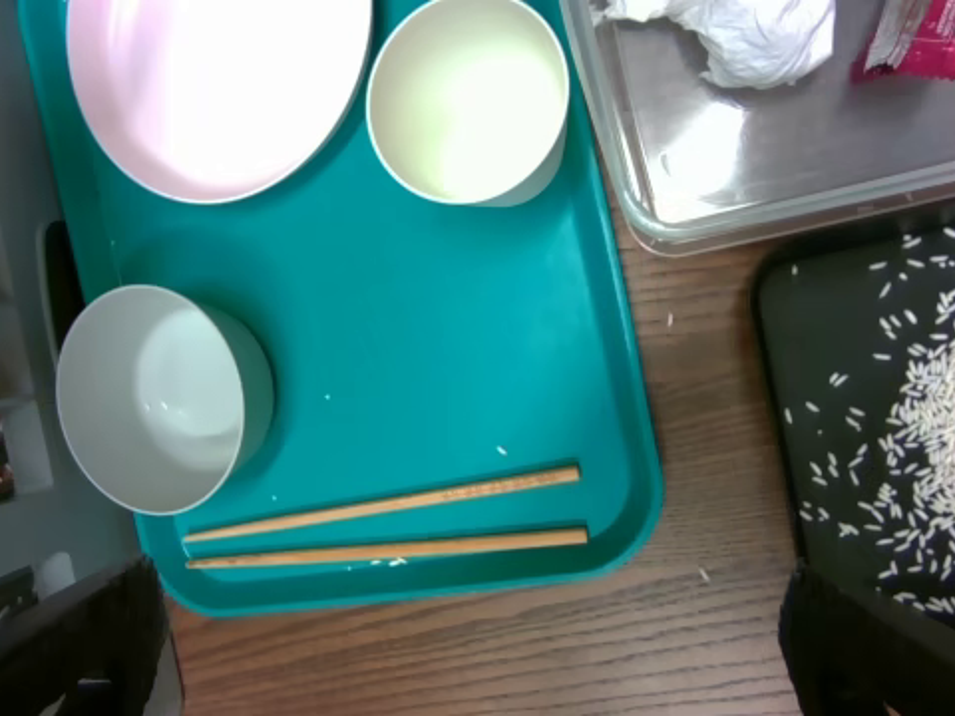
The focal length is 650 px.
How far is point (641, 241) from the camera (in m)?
0.302
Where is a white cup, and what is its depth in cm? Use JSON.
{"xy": [468, 78], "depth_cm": 24.1}
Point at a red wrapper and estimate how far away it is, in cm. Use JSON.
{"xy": [920, 46], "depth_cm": 22.8}
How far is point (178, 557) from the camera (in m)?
0.388
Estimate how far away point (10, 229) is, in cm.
35.0
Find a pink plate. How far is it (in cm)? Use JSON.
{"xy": [217, 80], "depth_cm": 35.4}
